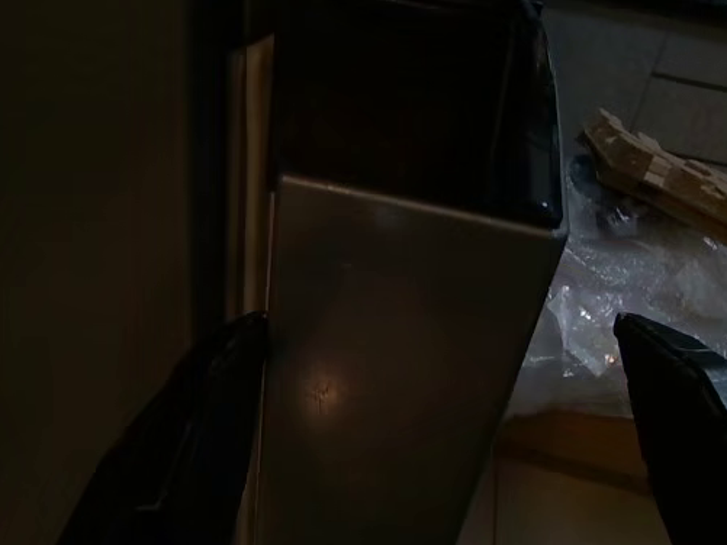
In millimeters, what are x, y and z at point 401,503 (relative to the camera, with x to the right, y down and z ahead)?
(8, 51, 129)

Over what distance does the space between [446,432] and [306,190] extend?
57 mm

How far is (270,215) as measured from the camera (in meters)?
0.103

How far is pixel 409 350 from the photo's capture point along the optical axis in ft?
0.344

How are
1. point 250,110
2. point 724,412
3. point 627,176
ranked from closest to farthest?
point 724,412, point 250,110, point 627,176

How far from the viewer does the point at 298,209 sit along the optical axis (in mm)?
94

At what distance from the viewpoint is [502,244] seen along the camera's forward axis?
0.090 meters

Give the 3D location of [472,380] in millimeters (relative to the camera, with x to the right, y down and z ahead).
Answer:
(20, 20, 107)

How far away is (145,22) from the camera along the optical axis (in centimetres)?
8.7

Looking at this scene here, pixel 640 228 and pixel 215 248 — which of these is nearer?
pixel 215 248

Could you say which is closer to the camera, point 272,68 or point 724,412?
point 724,412

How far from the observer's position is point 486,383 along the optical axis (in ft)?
0.353

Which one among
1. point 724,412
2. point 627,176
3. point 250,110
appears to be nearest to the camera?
point 724,412

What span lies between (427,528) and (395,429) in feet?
0.107

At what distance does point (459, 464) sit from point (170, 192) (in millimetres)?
79

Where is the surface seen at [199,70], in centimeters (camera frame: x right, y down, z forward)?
(-2.5, -3.1, 9.1)

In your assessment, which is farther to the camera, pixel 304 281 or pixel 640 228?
pixel 640 228

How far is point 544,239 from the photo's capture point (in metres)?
0.090

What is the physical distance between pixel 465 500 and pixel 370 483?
22 millimetres

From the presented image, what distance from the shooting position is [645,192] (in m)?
0.923

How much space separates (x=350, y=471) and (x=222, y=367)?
0.051 meters

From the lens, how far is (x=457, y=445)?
118 mm
